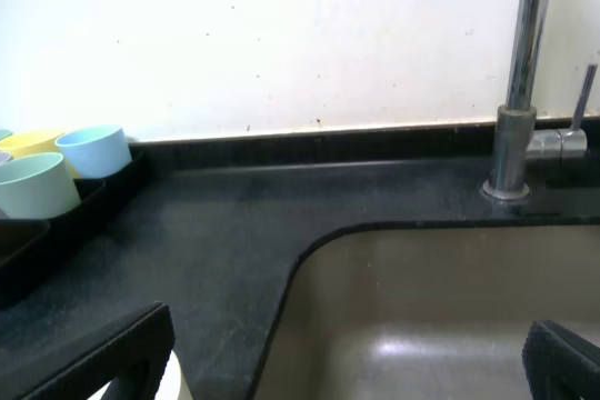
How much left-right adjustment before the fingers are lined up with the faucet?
The side offset from the fingertips to the faucet works out to 15.1 cm to the right.
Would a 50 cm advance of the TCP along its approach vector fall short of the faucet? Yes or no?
No
